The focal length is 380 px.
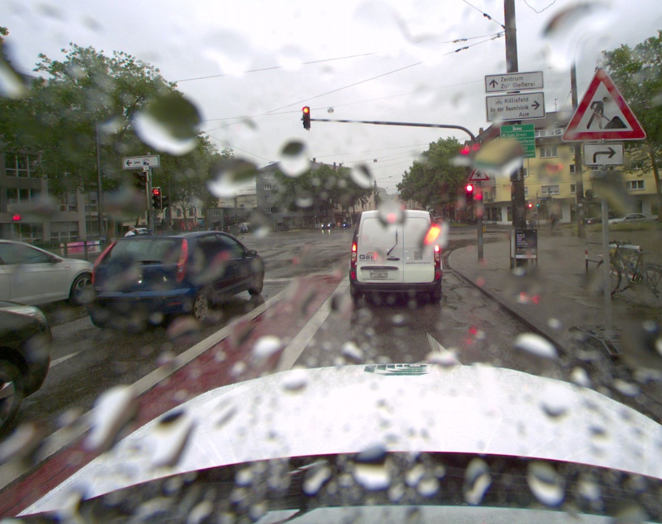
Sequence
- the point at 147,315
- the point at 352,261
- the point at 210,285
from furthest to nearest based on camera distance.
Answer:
1. the point at 352,261
2. the point at 210,285
3. the point at 147,315

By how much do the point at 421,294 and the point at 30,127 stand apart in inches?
1682

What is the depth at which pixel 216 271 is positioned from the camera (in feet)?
22.4

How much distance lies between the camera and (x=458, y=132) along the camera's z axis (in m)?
11.1

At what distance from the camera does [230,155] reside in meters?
81.5

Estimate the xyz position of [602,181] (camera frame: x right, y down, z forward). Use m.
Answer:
(37.56, -10.77, 46.83)

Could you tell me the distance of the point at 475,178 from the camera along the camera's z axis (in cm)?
1385

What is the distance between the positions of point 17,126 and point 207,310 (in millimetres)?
44722

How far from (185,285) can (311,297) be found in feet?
7.42

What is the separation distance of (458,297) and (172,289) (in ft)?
15.0

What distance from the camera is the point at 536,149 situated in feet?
33.7

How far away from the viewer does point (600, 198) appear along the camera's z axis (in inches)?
1862

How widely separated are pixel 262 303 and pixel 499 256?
10396 mm

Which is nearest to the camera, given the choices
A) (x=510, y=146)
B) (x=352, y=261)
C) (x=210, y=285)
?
(x=210, y=285)

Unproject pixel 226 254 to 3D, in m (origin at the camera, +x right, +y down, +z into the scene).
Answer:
(-1.83, -0.17, 7.33)

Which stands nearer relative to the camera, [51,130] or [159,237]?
[159,237]

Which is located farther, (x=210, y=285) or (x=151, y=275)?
(x=210, y=285)

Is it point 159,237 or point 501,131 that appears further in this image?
point 501,131

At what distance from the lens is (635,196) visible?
45.5 m

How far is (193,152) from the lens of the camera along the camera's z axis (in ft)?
156

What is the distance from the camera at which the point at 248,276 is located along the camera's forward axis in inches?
319

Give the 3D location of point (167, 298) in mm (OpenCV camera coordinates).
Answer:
(-2286, 482, 6056)

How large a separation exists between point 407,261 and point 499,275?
161 inches
